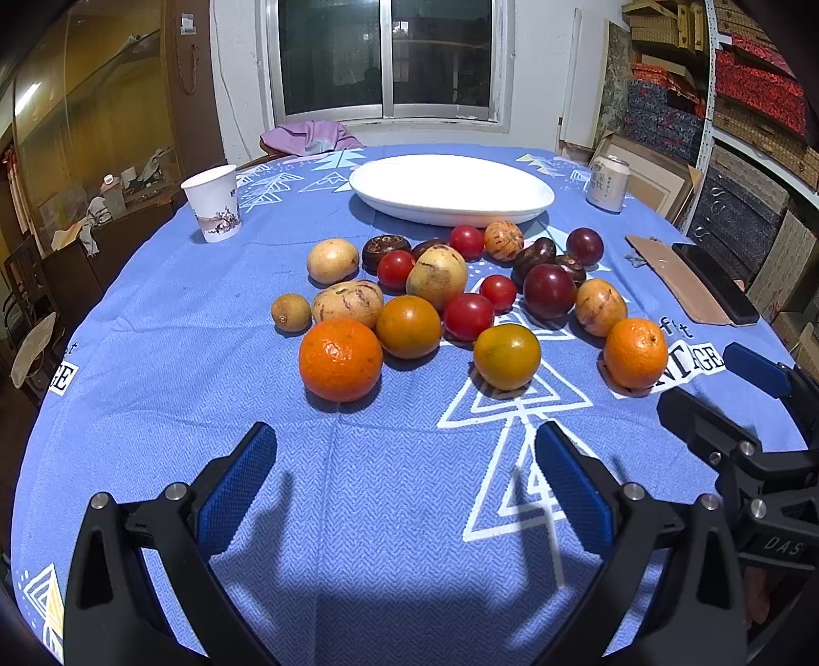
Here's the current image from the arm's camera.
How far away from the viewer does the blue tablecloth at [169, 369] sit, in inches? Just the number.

7

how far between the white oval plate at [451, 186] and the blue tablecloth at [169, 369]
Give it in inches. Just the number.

16

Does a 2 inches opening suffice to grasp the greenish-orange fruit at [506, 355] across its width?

yes

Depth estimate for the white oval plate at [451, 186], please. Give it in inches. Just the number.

16

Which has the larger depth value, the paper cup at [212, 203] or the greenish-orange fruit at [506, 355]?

paper cup

